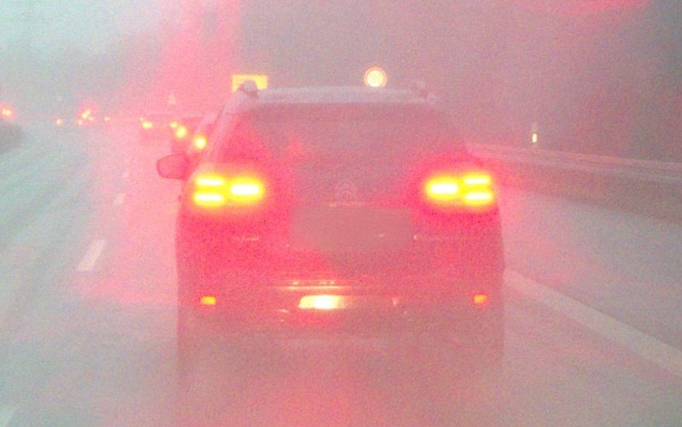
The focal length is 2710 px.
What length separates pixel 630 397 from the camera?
1370 cm

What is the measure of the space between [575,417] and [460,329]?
0.73 metres

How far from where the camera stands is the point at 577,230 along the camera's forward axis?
1383cm

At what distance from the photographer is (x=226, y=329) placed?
13647 millimetres

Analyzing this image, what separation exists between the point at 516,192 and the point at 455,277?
0.53m

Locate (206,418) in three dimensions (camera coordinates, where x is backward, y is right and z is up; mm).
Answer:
(-13535, -672, -1014)

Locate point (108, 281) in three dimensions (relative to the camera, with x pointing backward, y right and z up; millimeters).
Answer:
(-13605, -1168, -339)

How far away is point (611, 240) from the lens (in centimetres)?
1375

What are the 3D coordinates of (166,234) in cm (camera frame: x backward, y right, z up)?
(-1361, -88, -10)

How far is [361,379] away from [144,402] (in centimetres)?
109

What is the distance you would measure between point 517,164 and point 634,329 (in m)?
1.05

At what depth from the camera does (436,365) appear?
13.6m

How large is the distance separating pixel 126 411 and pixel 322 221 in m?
1.37

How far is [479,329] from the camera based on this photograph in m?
13.8

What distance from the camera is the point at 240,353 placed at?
13678mm

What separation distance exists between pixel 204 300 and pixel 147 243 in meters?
0.41

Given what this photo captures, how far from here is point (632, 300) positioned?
44.9 ft

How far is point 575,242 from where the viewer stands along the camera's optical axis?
45.0ft
